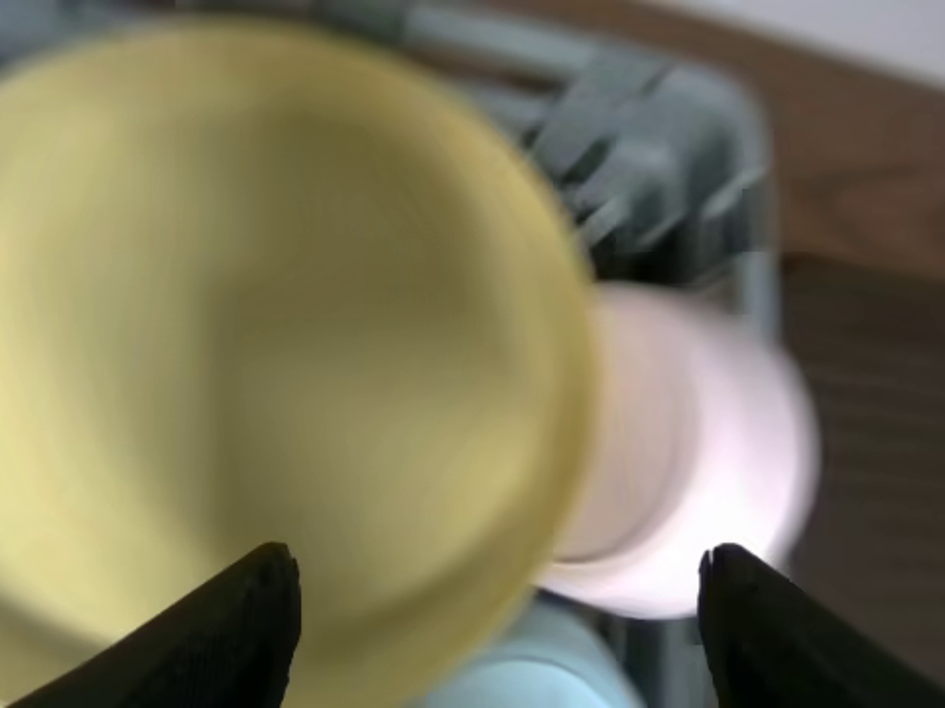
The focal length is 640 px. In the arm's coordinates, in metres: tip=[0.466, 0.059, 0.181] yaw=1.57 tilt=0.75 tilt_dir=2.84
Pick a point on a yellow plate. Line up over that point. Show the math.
Yellow plate: at (225, 325)
Going straight down, the gripper lands at: (409, 554)
Offset right in the image ≈ -0.052 m
Offset up in the image ≈ 0.058 m
Image right, in the arm's axes = (cos(yaw), sin(yaw)) = (cos(1.57), sin(1.57)) = (0.001, 1.000)
Image up, in the arm's axes = (-sin(yaw), cos(yaw)) = (-1.000, 0.001)
Move = offset right × image right + offset up × image up = -0.052 × (0.001, 1.000) + 0.058 × (-1.000, 0.001) = (-0.058, -0.052) m
Goal = tip + move = (0.466, 0.059) + (-0.058, -0.052) = (0.408, 0.007) m
Distance to move = √((-0.058)² + (-0.052)²) = 0.078 m
Lined up to begin with (within 0.02 m)? 0.078 ≥ 0.02, so no
